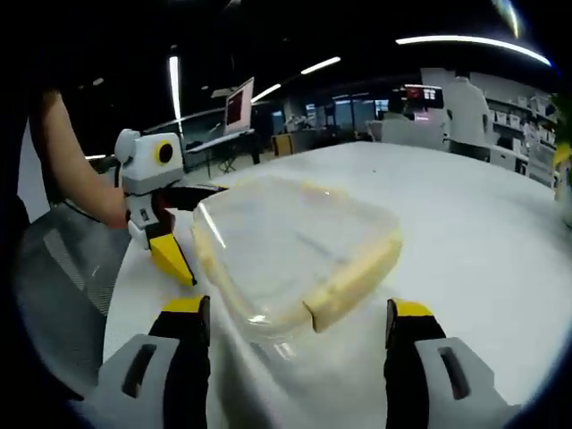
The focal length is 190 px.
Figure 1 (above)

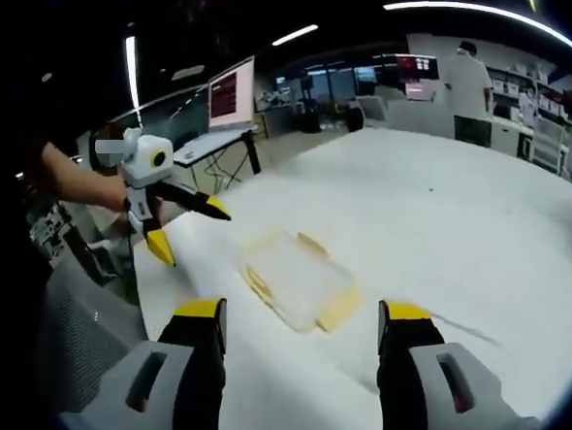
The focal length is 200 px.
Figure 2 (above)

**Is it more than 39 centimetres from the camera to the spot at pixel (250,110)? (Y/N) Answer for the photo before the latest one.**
Y.

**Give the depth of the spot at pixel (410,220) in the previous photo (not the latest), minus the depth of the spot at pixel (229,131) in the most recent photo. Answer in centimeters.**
-43.6 centimetres.

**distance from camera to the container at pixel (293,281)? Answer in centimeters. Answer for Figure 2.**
27.3 centimetres.

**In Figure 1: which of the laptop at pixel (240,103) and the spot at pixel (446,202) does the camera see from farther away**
The laptop at pixel (240,103).

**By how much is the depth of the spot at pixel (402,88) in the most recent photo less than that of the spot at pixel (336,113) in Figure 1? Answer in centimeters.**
234.3 centimetres.

